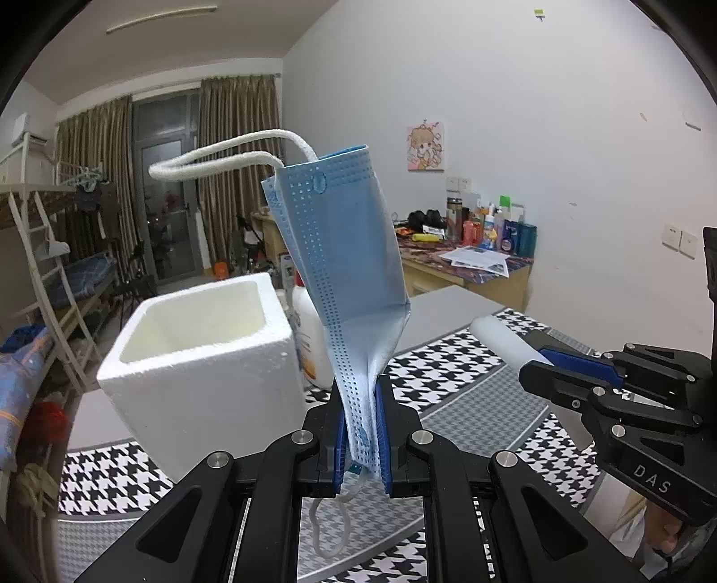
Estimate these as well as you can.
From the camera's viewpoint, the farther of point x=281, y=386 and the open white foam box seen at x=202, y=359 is point x=281, y=386.
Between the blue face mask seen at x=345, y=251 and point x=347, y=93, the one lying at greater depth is point x=347, y=93.
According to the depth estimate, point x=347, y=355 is twelve centimetres from the camera.
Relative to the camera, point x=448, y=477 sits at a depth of six centimetres.
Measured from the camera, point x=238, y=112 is two hundred sixty-four centimetres away.
